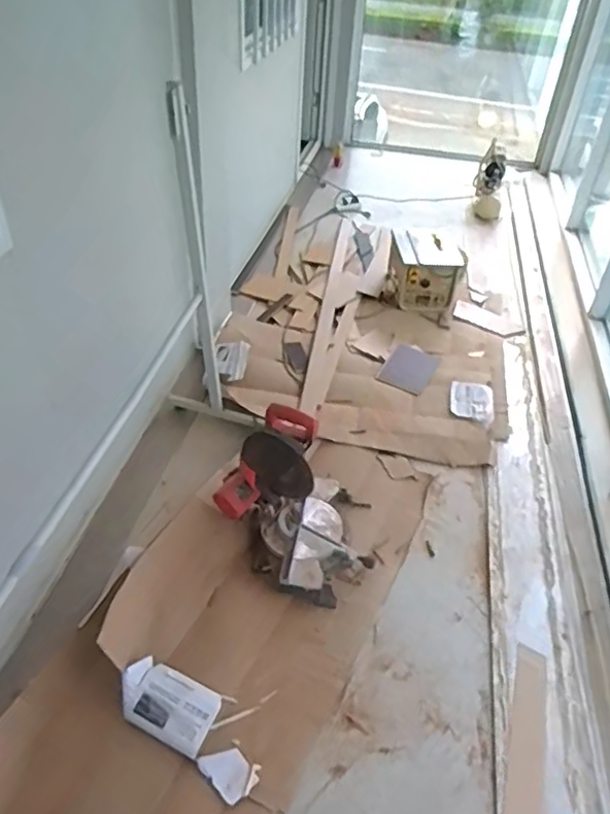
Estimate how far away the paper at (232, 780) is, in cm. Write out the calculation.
Edge pixels: (200, 756), (238, 802)
Physical size ~ 14.0 cm
Size in the image = sqrt((238 - 200)**2 + (802 - 756)**2) = 60 px
Focal length ~ 620 px
Distance = focal length * physical size / size in the image = 620 * 14.0 / 60 = 144.7 cm
